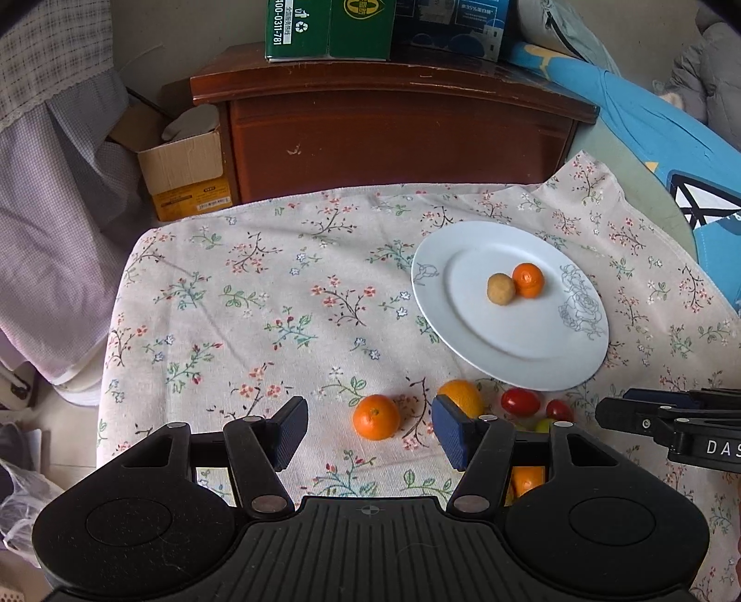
the tangerine at (375,416)_width - 3.1 cm
front-most of the dark wooden cabinet at (394,134), the tangerine at (375,416) - the tangerine
sensor-to-cardboard box at (185,172) distance - 40.3 cm
